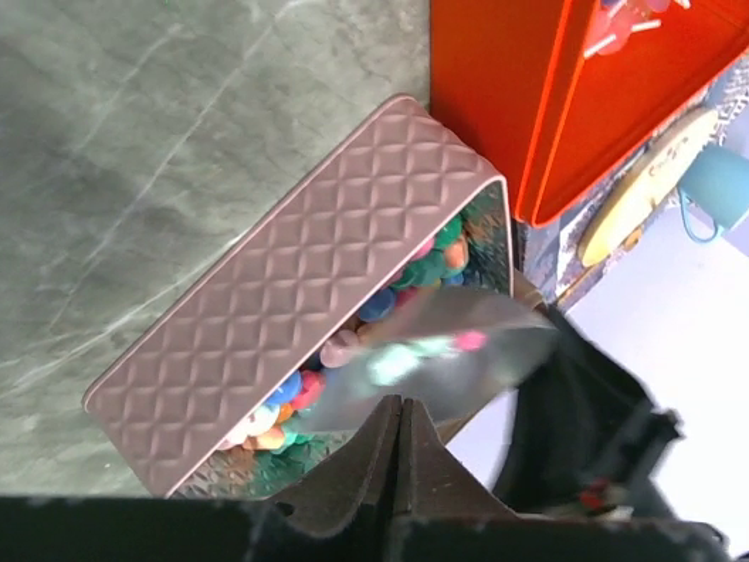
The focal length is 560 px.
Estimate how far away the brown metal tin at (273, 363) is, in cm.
19.1
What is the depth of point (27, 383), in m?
0.17
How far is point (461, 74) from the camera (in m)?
0.20
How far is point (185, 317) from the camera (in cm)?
19.5
